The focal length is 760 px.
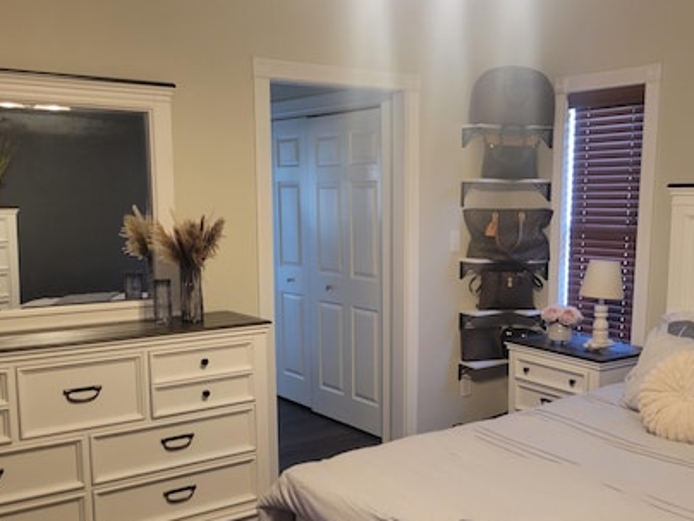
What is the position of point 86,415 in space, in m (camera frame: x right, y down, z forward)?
(-0.98, 0.59, 2.95)

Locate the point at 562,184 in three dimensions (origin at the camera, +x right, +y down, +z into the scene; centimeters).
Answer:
(121, -42, 425)

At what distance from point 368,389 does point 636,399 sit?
2.04 m

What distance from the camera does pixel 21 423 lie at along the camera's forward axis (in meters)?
2.82

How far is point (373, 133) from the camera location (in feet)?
14.5

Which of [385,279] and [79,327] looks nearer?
[79,327]

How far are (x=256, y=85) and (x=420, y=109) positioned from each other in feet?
3.12

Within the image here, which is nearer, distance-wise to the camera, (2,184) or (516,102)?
(2,184)

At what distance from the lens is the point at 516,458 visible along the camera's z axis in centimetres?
238

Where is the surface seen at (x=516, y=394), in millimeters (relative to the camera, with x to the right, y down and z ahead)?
(882, 698, 3892)

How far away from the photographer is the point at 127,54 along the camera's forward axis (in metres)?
3.39

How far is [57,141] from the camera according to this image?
10.8ft

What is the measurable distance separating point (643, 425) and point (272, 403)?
1651mm

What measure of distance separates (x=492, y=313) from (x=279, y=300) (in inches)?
66.2

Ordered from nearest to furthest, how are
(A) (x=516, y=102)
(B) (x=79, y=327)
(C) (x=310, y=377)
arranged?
(B) (x=79, y=327) < (A) (x=516, y=102) < (C) (x=310, y=377)

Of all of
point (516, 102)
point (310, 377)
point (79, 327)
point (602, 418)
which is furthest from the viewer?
point (310, 377)

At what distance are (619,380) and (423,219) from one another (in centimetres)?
139

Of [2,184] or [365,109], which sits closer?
[2,184]

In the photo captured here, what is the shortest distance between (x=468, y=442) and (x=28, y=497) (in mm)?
1619

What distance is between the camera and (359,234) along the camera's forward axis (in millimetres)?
4560

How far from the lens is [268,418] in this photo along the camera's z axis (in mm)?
3441

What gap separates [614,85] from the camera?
3898 millimetres

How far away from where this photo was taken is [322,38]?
12.7ft
